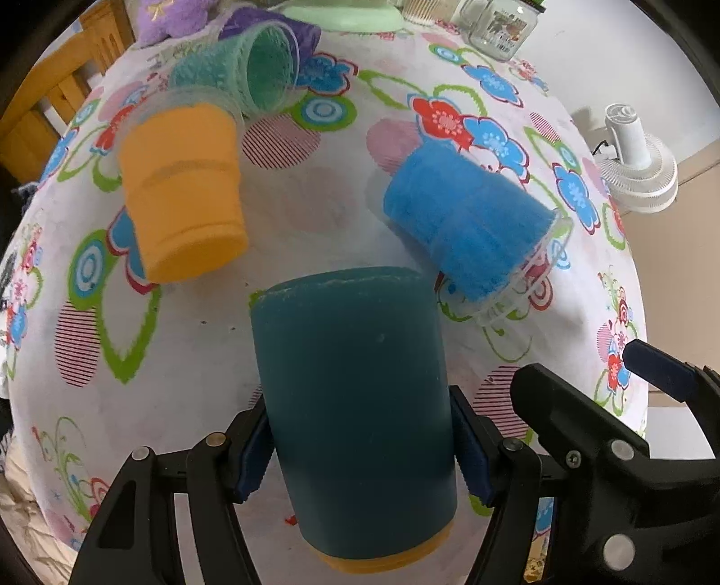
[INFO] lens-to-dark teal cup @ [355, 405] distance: 7.5 cm
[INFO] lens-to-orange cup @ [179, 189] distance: 8.4 cm
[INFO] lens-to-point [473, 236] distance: 10.4 cm
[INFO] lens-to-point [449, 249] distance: 11.4 cm
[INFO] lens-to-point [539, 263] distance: 17.3 cm
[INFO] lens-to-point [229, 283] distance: 13.4 cm
